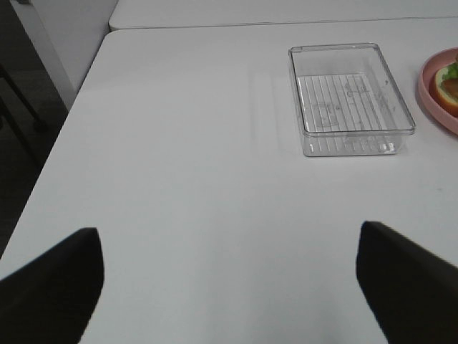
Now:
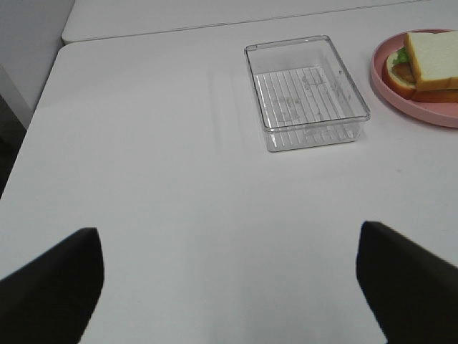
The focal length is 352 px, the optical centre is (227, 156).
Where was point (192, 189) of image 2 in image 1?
[225, 185]
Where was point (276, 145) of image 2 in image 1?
[313, 150]
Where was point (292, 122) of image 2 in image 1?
[331, 128]
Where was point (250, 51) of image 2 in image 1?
[294, 53]
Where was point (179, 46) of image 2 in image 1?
[223, 41]
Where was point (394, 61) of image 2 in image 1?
[444, 77]
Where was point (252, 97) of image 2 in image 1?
[293, 99]
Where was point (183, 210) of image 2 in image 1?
[214, 205]
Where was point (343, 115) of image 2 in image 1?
[384, 127]
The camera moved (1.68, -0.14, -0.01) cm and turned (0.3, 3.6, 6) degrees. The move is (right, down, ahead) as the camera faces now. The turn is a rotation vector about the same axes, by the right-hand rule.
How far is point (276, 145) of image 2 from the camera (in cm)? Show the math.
Same point in image 1: (313, 150)
Lens distortion: small
With the camera's turn undone = (313, 150) rotated by (-0.3, -3.6, -6) degrees = (289, 144)
Parallax in x = 289 - 276 = 13 px
Pixels from centre = 289 - 227 = 62 px
Depth = (focal length * move right - pixels from centre * move ahead) / parallax = (352 * 1.68 - 62 * (-0.01)) / 13 = (591.36 - (-0.62)) / 13 = 591.98 / 13 = 45.5 cm
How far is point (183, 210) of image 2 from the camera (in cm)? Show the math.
Same point in image 1: (214, 205)
Lens distortion: small
With the camera's turn undone = (214, 205) rotated by (-0.3, -3.6, -6) degrees = (197, 209)
Parallax in x = 197 - 183 = 14 px
Pixels from centre = 197 - 227 = -30 px
Depth = (focal length * move right - pixels from centre * move ahead) / parallax = (352 * 1.68 - (-30) * (-0.01)) / 14 = (591.36 - 0.3) / 14 = 591.06 / 14 = 42.2 cm
